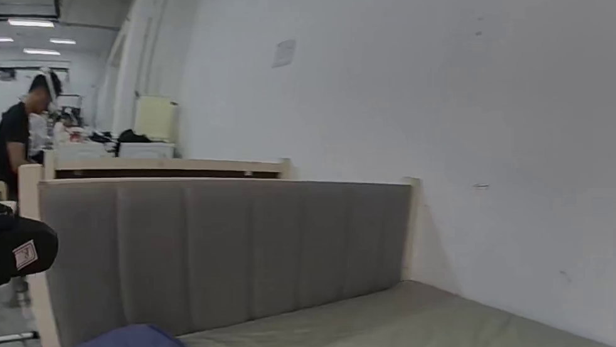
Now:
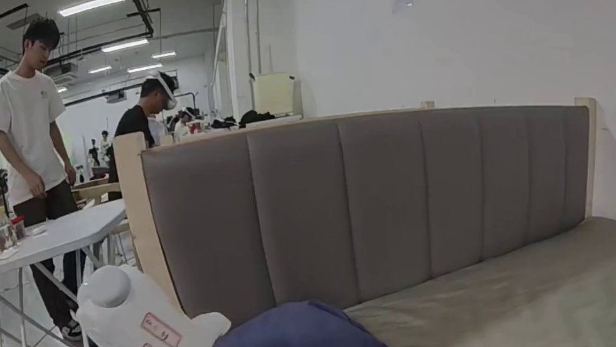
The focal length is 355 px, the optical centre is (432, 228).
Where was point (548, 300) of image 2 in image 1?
[340, 345]
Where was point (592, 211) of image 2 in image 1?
[407, 275]
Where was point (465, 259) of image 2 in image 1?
[281, 306]
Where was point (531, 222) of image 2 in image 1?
[344, 280]
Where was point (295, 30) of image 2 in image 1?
[188, 55]
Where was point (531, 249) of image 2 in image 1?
[341, 303]
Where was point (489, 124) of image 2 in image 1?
[312, 196]
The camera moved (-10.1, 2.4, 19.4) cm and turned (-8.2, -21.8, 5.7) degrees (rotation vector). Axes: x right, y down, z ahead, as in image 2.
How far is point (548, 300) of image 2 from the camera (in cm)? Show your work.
Same point in image 1: (340, 345)
Lens distortion: too large to triangulate
Depth ≈ 64.6 cm
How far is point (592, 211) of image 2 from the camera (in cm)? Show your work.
Same point in image 1: (407, 275)
Lens distortion: too large to triangulate
Depth ≈ 112.2 cm
